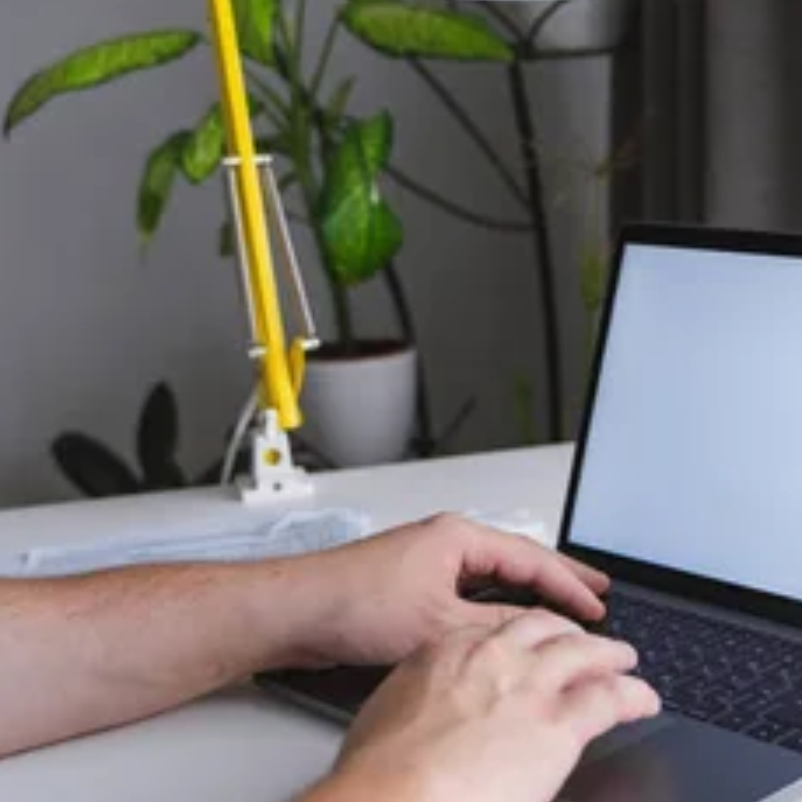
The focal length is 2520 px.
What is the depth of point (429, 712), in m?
0.882
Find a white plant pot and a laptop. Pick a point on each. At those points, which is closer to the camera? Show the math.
White plant pot: at (576, 22), depth ≈ 190.1 cm
Laptop: at (789, 509), depth ≈ 107.3 cm
Comparison: 107.3 < 190.1
Closer to the camera: laptop
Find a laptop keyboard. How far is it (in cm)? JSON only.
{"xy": [758, 677], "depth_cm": 100.4}
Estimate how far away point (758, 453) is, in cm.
109.3
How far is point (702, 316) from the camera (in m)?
1.139
